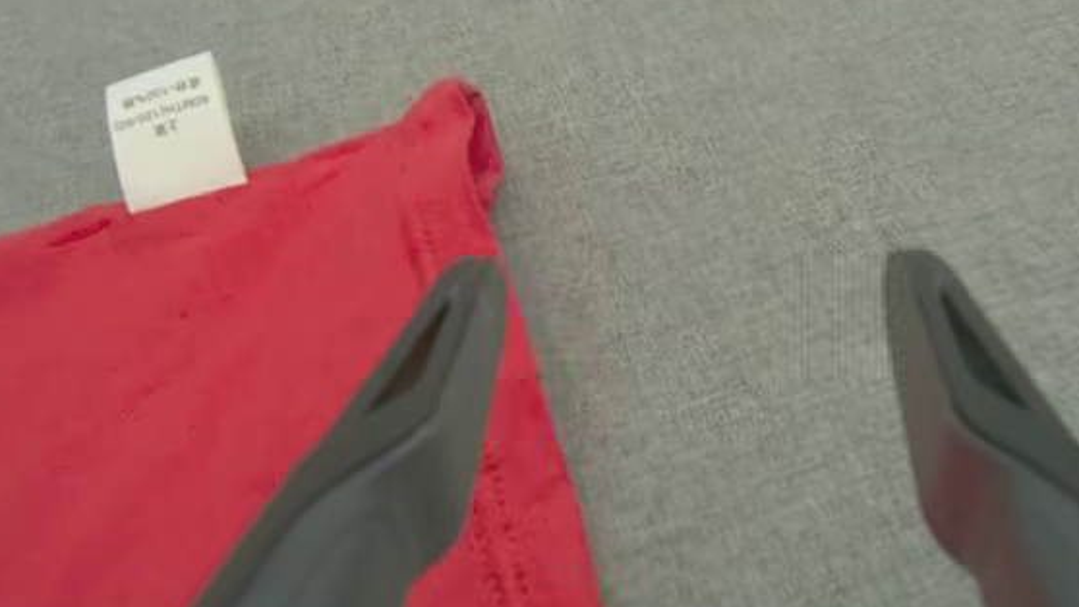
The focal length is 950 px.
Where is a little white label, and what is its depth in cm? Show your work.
Location: (171, 130)
Edges: (153, 69), (189, 198)
Span in the image = sqrt((189 - 153)**2 + (198 - 69)**2) = 134 px
True span ~ 3.1 cm
Distance from the camera = focal length * true span / span in the image = 950 * 3.1 / 134 = 22.0 cm
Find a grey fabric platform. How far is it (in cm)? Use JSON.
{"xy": [971, 91], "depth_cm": 23.4}
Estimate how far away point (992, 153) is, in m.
0.221
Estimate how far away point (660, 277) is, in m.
0.204
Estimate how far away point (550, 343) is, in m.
0.195
